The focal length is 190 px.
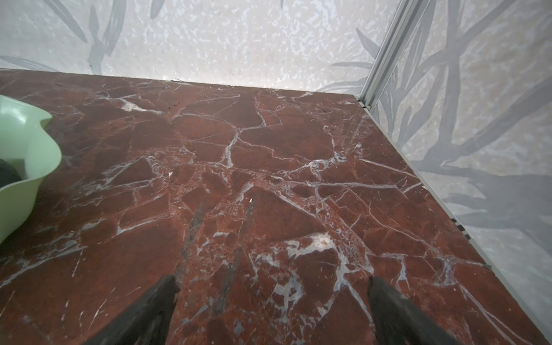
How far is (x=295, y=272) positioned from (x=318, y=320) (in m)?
0.04

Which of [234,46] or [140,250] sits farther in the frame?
[234,46]

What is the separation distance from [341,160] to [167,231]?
239 mm

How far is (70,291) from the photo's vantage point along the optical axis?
148 millimetres

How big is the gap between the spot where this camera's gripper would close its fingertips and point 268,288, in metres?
0.08

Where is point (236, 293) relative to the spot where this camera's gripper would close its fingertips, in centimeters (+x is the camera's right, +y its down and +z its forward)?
(-2.6, 4.2, 6.6)

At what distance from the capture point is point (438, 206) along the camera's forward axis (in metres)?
0.25

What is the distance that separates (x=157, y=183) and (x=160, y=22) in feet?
1.03

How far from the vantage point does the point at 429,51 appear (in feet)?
1.15

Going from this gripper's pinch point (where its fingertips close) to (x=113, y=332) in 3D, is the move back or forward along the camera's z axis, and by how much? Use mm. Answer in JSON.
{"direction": "back", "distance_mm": 33}

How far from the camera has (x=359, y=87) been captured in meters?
0.48

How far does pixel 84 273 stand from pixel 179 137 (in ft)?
0.58

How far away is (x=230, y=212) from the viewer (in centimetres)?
20.9

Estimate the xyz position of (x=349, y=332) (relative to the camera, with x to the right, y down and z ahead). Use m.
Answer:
(0.063, 0.117, 0.152)

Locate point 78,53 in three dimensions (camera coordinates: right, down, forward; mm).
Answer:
(-370, -218, 376)

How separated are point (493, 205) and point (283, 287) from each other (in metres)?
0.31

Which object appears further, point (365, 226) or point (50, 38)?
point (50, 38)

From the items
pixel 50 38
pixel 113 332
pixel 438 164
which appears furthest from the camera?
pixel 50 38

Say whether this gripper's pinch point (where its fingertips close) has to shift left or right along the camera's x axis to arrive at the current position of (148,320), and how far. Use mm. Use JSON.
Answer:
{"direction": "left", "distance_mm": 44}

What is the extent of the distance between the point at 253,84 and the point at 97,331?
44.1 centimetres

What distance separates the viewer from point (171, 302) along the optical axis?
0.09 meters

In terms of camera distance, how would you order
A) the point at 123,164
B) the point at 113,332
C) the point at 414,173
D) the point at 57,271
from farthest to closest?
the point at 414,173, the point at 123,164, the point at 57,271, the point at 113,332

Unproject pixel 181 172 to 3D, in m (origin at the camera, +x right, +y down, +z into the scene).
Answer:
(-0.107, -0.001, 0.237)

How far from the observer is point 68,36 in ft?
1.18

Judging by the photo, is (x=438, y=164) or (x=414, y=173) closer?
(x=414, y=173)

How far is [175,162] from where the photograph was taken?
24.6 cm

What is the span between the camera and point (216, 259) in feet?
0.58
